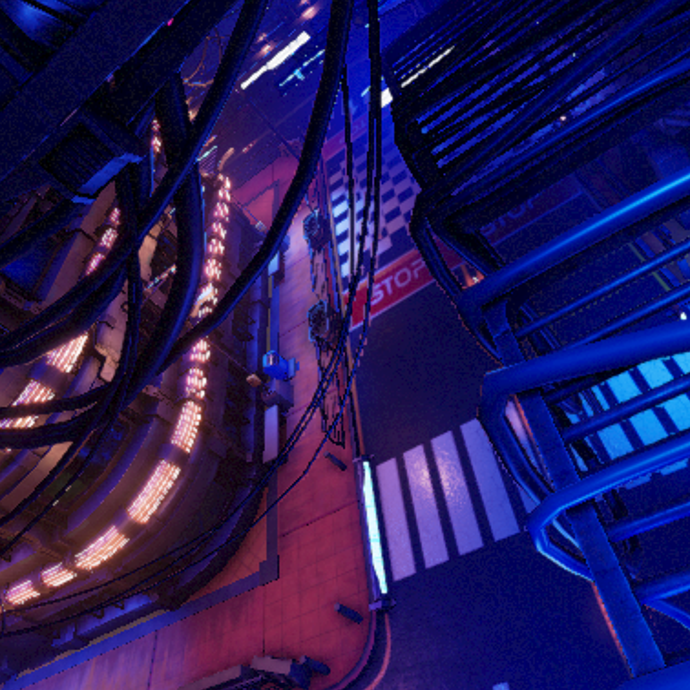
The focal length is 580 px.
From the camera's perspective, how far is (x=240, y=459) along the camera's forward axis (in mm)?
21492

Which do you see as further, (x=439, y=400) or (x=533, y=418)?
(x=439, y=400)

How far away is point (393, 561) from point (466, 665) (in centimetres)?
339

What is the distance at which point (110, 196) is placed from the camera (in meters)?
22.5

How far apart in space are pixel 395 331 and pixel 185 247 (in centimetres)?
1907

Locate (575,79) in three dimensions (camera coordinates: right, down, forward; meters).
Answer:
(1.13, -1.32, 2.86)

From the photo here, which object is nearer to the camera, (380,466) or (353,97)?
(380,466)

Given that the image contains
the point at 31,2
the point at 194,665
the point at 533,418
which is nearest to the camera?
the point at 533,418

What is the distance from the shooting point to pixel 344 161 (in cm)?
3476

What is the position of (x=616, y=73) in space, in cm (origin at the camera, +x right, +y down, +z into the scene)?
(134, -135, 288)

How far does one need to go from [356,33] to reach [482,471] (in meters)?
43.4

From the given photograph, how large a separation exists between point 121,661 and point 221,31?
163 ft

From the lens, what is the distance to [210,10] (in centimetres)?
273

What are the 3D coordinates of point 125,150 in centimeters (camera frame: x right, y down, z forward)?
(-98, -87, 248)

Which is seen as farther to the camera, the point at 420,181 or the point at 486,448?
the point at 486,448

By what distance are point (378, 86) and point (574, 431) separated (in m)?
2.52

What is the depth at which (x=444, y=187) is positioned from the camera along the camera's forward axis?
119 inches

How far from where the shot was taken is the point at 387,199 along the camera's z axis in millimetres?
29003

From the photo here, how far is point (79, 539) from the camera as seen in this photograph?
18.1 m

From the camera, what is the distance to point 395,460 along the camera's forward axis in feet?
63.1

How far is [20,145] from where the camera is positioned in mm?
2414

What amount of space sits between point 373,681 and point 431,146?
15.5 metres

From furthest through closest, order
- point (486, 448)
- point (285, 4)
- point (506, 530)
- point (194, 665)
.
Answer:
point (285, 4)
point (194, 665)
point (486, 448)
point (506, 530)
